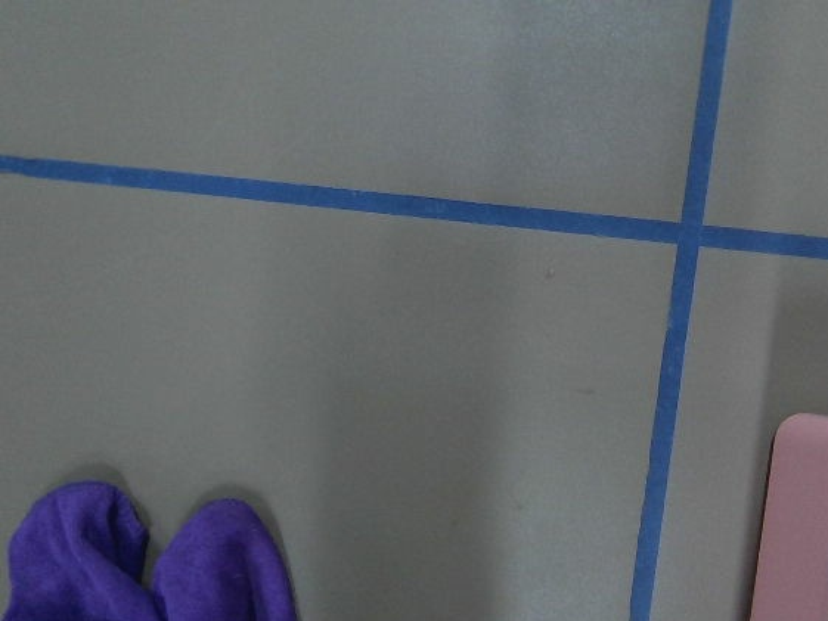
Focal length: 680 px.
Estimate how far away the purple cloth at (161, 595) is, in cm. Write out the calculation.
Physical size ~ 14.3 cm
Edge pixels: (12, 595), (291, 595)
Size in pixels = 291 - 12 = 279 px
Depth = focal length * physical size / size in pixels = 680 * 14.3 / 279 = 34.9 cm
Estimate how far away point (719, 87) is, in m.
0.313
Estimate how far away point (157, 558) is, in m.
0.348
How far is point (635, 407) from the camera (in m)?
0.322
